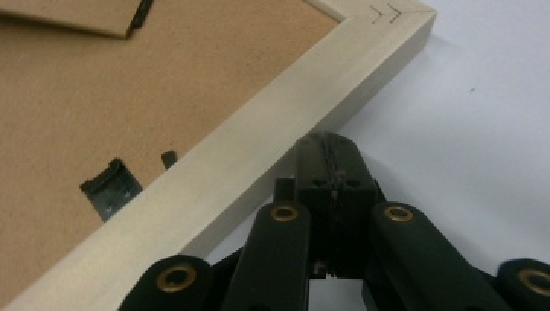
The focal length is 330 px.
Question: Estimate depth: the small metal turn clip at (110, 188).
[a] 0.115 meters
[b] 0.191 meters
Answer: a

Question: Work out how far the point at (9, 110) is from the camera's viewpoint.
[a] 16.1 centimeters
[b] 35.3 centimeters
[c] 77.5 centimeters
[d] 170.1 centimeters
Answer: a

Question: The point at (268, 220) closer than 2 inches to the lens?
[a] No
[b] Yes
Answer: a

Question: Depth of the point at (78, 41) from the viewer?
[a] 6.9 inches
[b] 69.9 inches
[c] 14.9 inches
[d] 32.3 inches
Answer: a

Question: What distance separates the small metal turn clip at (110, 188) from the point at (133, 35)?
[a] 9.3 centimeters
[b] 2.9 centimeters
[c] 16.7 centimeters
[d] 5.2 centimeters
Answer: a

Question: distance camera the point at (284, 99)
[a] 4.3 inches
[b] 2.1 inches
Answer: a

